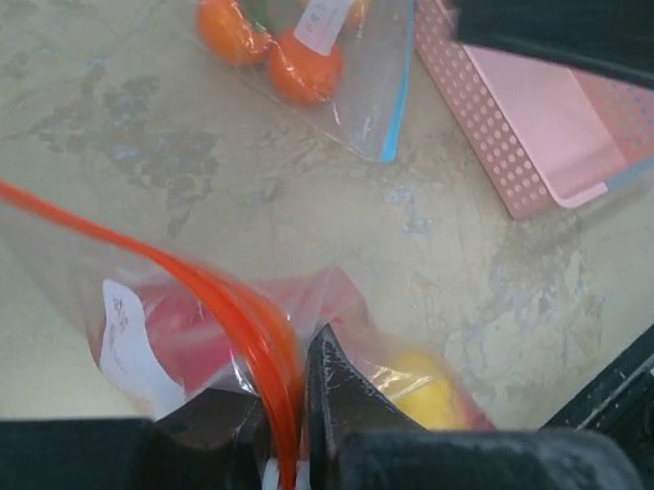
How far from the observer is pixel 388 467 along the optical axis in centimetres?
3.1

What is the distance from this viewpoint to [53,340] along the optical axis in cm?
41.5

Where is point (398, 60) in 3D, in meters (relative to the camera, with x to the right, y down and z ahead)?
(0.084, -0.218, 0.567)

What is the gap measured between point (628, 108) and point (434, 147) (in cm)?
25.9

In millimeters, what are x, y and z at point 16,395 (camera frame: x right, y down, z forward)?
(-261, 126, 399)

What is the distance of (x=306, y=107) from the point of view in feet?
1.72

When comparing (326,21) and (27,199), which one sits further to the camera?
(326,21)

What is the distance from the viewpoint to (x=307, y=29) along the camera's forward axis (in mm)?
468

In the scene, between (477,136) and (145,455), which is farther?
(477,136)

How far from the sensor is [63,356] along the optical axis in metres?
0.41

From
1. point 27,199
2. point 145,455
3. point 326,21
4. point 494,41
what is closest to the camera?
point 145,455

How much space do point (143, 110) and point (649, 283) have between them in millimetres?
606

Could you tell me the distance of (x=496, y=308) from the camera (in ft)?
1.70

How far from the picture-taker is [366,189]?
1.696 ft

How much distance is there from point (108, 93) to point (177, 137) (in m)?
0.08

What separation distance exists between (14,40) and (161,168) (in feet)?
0.64

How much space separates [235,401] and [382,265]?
1.381 feet

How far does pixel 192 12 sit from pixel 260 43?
0.12 meters

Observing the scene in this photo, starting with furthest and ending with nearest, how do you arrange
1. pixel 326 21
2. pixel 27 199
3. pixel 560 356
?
pixel 560 356 → pixel 326 21 → pixel 27 199

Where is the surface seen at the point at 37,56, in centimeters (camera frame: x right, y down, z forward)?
(-28.6, -18.7, 47.4)

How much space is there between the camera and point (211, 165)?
1.594ft

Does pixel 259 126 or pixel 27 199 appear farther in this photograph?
pixel 259 126

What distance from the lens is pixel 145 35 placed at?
0.51m
